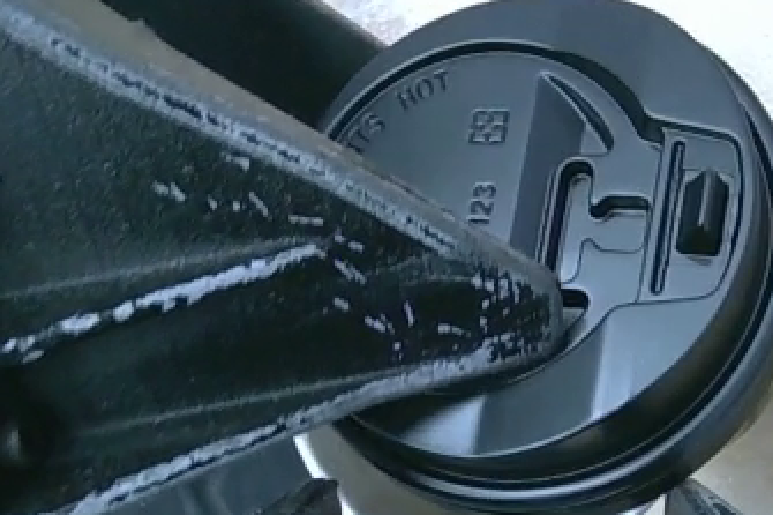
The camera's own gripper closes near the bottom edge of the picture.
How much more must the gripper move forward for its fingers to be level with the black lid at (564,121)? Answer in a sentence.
For the fingertips to be even with the black lid at (564,121), the arm must advance 0.037 m.

